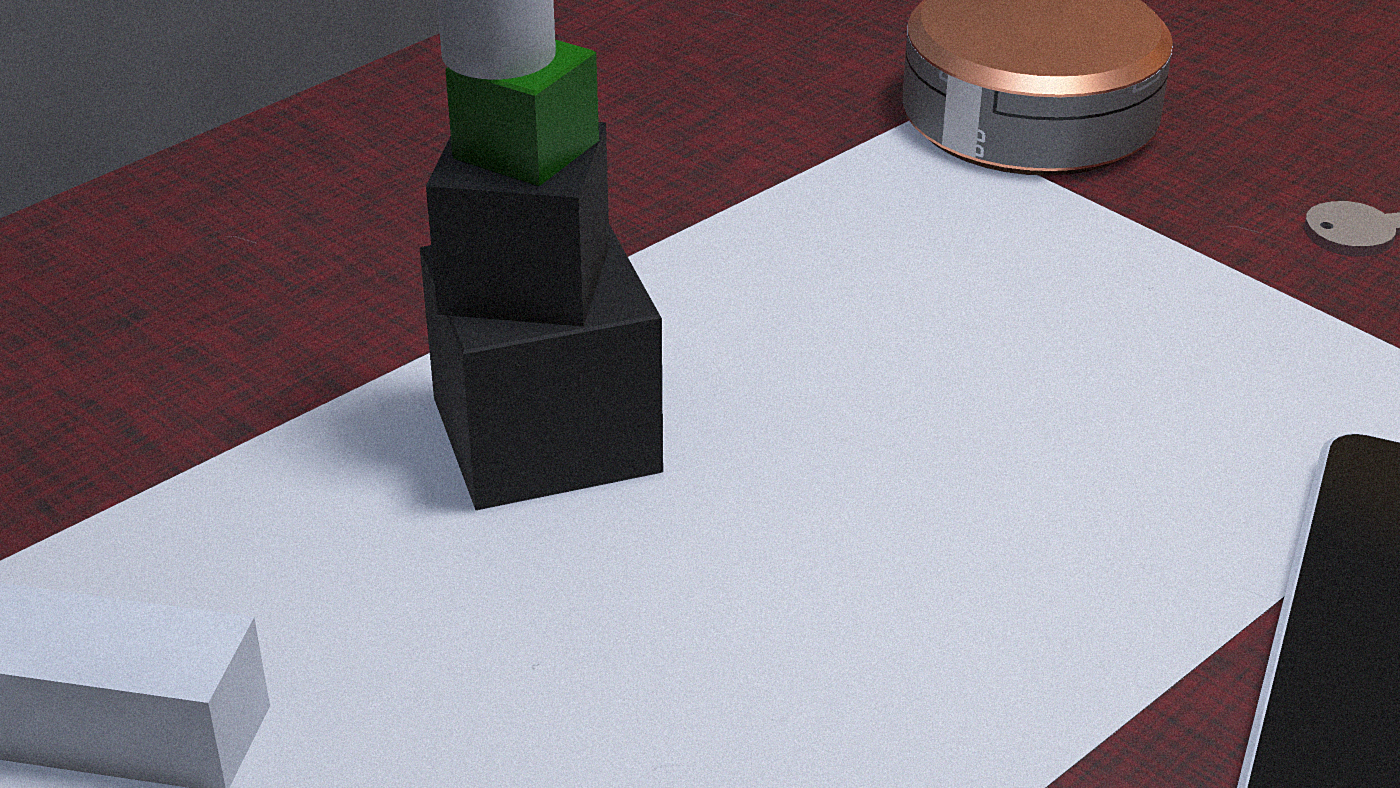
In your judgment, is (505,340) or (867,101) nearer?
(505,340)

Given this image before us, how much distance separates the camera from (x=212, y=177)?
0.628 metres

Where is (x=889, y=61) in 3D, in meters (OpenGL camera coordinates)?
(0.066, 0.116, -0.694)

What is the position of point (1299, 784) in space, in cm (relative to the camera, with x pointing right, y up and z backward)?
(12.5, -8.1, -41.3)

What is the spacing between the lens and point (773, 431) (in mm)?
523

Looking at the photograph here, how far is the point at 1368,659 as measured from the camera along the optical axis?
1.453 feet

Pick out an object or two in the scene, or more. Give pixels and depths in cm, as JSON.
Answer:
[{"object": "block", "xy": [551, 392], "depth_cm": 48.1}, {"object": "can", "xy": [1036, 81], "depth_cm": 60.9}]

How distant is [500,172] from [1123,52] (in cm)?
24.8

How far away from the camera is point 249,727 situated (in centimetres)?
43.0

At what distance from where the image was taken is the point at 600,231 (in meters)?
0.487

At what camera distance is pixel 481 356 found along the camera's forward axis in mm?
469

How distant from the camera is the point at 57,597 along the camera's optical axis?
1.411ft

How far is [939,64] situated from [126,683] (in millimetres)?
331

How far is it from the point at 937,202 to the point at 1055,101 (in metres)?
0.047

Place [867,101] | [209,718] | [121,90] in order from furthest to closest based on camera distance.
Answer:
[121,90]
[867,101]
[209,718]

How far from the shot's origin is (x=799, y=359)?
21.61 inches

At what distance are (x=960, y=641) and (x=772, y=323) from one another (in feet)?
0.445

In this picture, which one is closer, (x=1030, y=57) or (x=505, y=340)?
(x=505, y=340)
